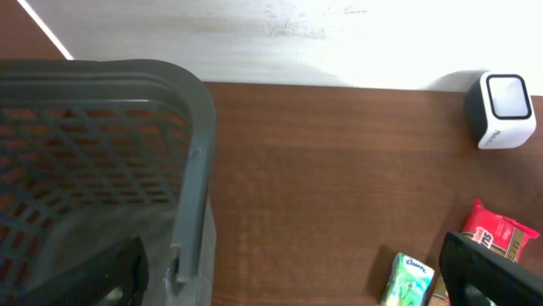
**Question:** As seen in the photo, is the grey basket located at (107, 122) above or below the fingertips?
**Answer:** above

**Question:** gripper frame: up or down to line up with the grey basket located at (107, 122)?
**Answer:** down

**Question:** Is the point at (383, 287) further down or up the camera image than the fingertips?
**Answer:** down

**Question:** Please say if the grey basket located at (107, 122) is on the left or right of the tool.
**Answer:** left

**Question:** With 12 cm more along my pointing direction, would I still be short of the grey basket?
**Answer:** yes

